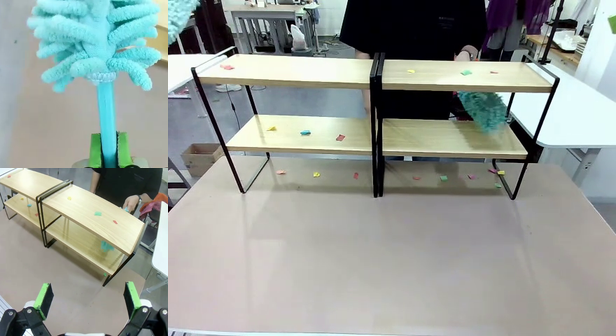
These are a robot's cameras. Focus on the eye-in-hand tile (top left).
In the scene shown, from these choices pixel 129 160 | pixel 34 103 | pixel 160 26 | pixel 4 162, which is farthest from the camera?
pixel 4 162

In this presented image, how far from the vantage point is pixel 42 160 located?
58.4 cm

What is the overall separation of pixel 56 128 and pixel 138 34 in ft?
1.73

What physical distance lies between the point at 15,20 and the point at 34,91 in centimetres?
106.1

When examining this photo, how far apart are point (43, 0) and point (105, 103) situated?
0.07m

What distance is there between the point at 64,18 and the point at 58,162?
22.43 inches

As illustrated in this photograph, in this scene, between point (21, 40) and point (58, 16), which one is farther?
point (21, 40)

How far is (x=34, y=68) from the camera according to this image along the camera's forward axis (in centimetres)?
58.6

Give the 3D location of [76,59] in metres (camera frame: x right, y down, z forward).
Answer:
(-0.004, -0.013, 0.101)

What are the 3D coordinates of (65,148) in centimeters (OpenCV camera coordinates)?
(-5.9, 19.4, 59.2)

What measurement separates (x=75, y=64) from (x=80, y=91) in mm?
503

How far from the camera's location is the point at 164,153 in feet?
2.05

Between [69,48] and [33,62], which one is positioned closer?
[69,48]

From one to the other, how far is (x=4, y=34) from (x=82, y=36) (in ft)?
4.95

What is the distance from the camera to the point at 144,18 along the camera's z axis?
9.7 centimetres

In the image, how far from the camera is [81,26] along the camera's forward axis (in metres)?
0.09

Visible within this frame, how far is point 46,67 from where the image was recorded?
1.932ft

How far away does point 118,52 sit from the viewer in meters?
0.11

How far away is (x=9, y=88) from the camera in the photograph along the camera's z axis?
141.9cm

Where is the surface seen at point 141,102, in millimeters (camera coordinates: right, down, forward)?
(181, 57, 616)

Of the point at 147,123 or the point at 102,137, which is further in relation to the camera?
the point at 147,123

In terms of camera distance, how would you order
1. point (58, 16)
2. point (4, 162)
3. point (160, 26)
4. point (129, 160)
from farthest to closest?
point (4, 162), point (160, 26), point (129, 160), point (58, 16)

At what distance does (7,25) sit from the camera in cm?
143.1
